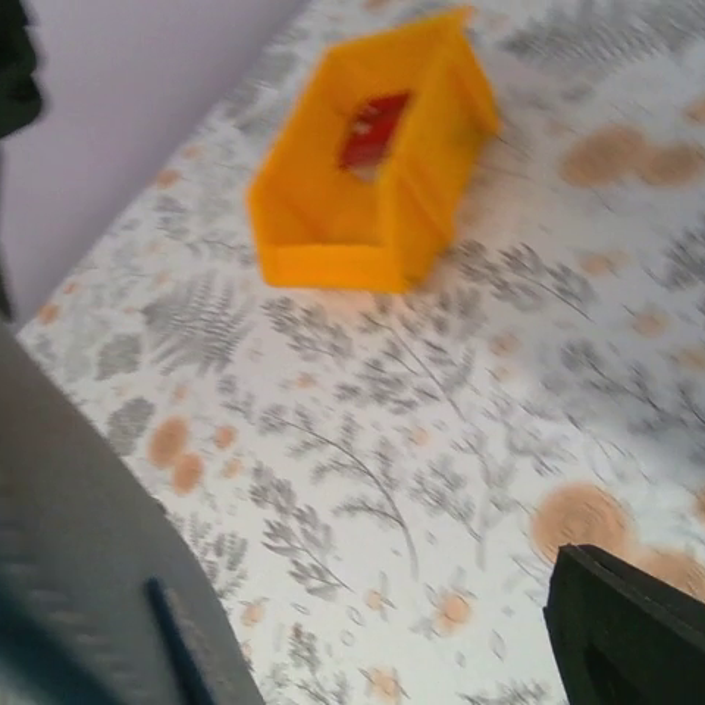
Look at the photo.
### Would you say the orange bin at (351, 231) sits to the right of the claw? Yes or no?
yes

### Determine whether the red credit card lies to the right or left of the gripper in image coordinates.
right

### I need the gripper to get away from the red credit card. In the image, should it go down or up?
down

